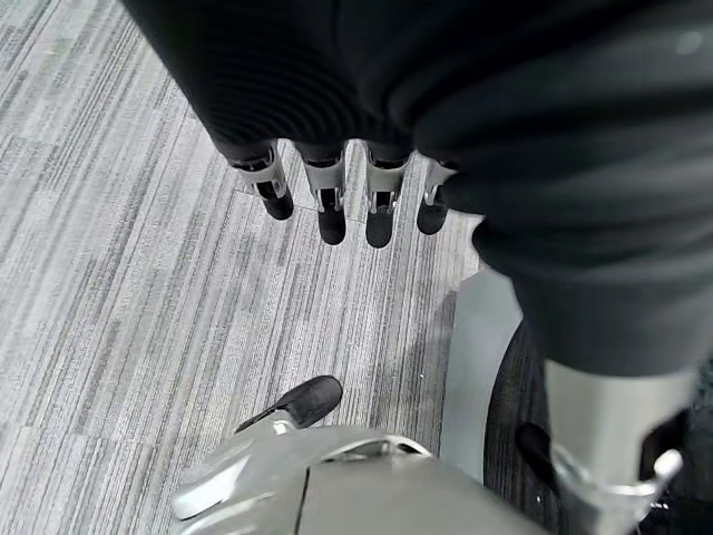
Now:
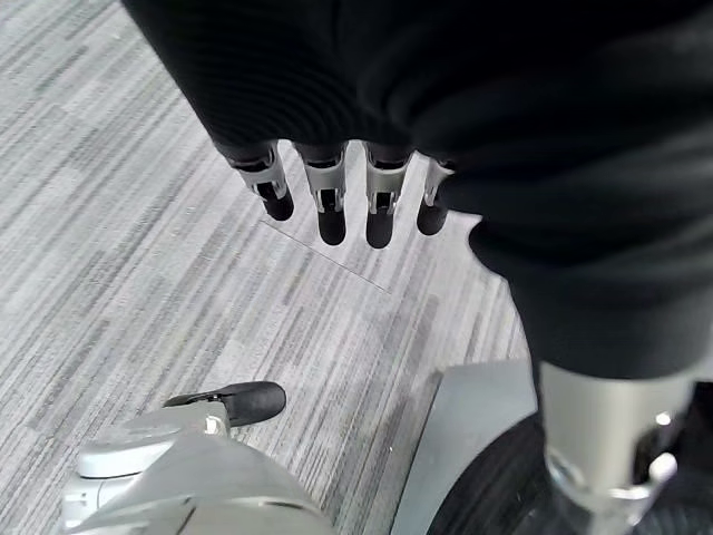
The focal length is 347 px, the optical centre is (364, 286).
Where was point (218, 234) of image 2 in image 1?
[198, 215]
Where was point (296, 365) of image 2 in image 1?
[307, 319]
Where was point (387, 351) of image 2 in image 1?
[395, 285]
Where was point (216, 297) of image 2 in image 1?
[212, 274]
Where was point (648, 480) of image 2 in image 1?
on the gripper
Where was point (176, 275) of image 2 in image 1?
[169, 264]
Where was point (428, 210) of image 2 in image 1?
on the gripper
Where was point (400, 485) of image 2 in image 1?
[440, 409]
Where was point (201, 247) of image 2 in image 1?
[184, 232]
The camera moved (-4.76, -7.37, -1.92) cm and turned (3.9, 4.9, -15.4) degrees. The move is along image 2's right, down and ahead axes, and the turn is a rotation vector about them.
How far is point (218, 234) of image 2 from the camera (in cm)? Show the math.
In image 1: (198, 215)
Lens distortion: small
Corrected for the turn = (198, 215) rotated by (-3.9, -4.9, 15.4) degrees = (186, 190)
Disparity in y = 190 - 234 = -44 px
Pixels from centre = 190 - 286 = -96 px
Depth = (focal length * move down - pixels from centre * move ahead) / disparity = (347 * (-7.37) - (-96) * (-1.92)) / (-44) = (-2557.39 - 184.32) / (-44) = -2741.71 / (-44) = 62.3 cm
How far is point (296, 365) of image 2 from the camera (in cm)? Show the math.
In image 1: (307, 319)
Lens distortion: small
Corrected for the turn = (307, 319) rotated by (-3.9, -4.9, 15.4) degrees = (266, 323)
Disparity in y = 323 - 365 = -42 px
Pixels from centre = 323 - 286 = 37 px
Depth = (focal length * move down - pixels from centre * move ahead) / disparity = (347 * (-7.37) - 37 * (-1.92)) / (-42) = (-2557.39 - (-71.04)) / (-42) = -2486.35 / (-42) = 59.2 cm
